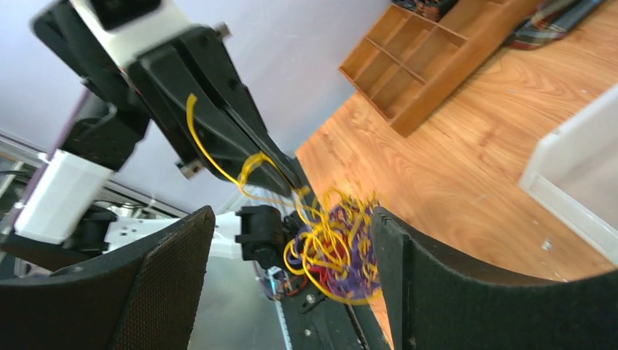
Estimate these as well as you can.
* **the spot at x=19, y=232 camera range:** 14.8 inches.
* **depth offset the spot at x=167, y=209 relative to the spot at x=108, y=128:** 20.1 inches.
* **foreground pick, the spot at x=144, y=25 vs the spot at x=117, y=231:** The spot at x=144, y=25.
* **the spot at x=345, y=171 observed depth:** 24.4 inches.
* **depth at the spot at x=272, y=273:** 24.4 inches.
